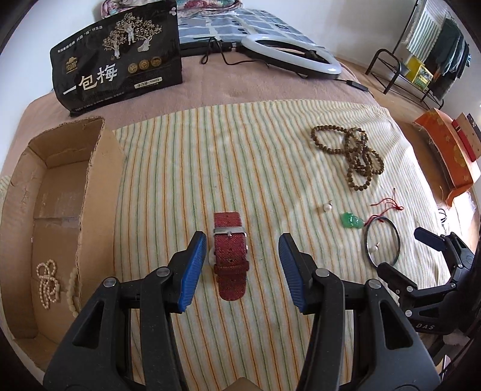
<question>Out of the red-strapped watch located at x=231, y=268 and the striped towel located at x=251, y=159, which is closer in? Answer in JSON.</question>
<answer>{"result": "red-strapped watch"}</answer>
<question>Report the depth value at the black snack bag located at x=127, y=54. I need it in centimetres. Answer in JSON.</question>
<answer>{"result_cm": 18.5}</answer>
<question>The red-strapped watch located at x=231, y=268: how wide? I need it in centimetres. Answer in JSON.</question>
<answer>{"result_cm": 1.8}</answer>
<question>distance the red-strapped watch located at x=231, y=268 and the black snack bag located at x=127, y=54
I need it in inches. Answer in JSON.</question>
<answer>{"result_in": 12.3}</answer>
